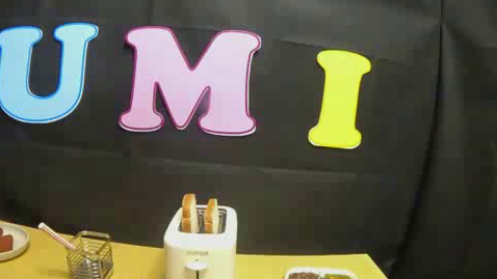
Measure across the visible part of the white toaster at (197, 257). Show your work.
True size ~ 11.0 cm
Edges: (165, 257), (235, 257)
Apparent size = 235 - 165 = 70 px
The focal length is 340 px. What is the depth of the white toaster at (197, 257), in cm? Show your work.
Depth = focal length * true size / apparent size = 340 * 11.0 / 70 = 53.4 cm
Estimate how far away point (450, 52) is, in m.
0.846
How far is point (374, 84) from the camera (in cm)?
85.5
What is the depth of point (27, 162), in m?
0.814
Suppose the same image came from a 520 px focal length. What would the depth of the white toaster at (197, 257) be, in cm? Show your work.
Depth = focal length * true size / apparent size = 520 * 11.0 / 70 = 81.7 cm
